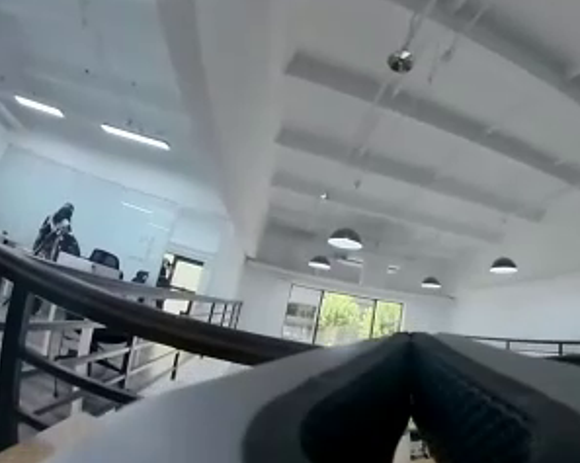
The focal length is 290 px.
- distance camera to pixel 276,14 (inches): 83
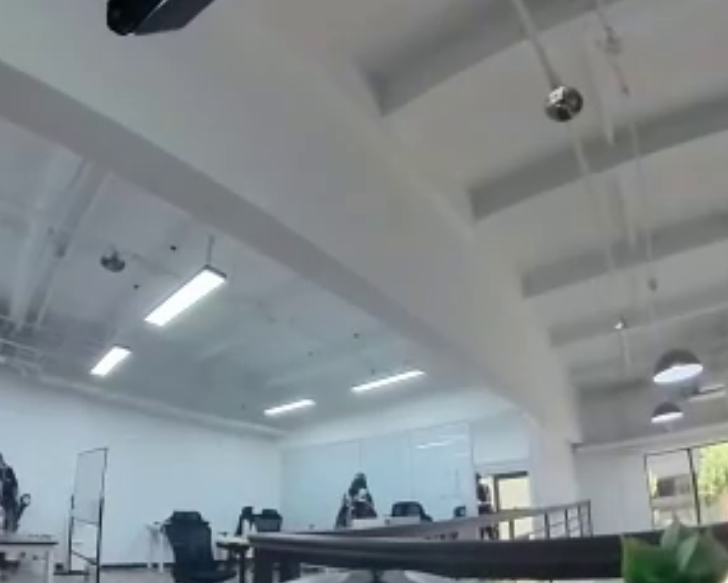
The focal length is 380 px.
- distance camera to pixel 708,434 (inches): 155
